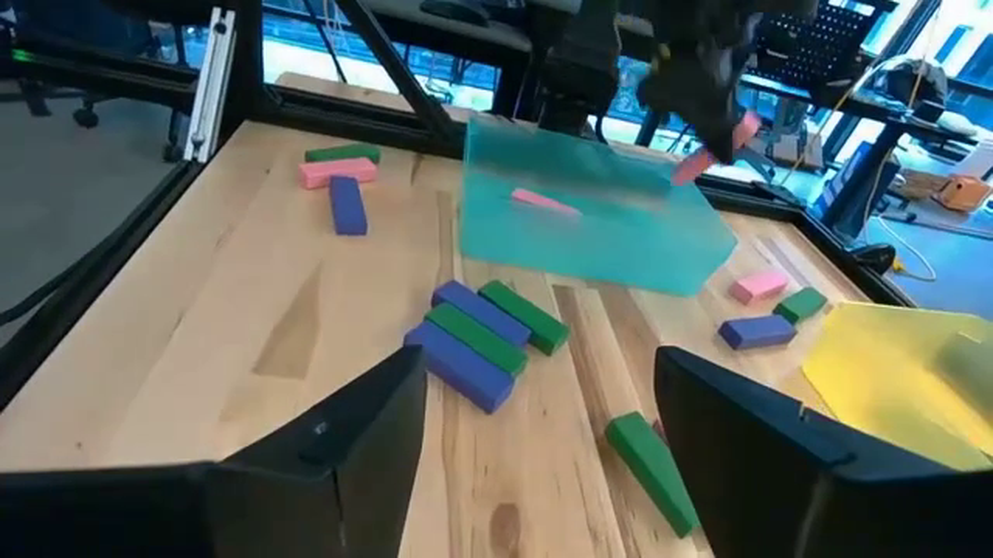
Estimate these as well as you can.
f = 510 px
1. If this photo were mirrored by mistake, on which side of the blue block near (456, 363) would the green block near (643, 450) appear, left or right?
left
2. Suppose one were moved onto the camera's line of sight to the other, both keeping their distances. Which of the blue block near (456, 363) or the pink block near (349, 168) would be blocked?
the pink block
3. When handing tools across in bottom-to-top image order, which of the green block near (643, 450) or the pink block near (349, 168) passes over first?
the green block
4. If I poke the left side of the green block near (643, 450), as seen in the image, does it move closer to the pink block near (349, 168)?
no
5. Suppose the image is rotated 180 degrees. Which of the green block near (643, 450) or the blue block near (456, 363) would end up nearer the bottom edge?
the blue block
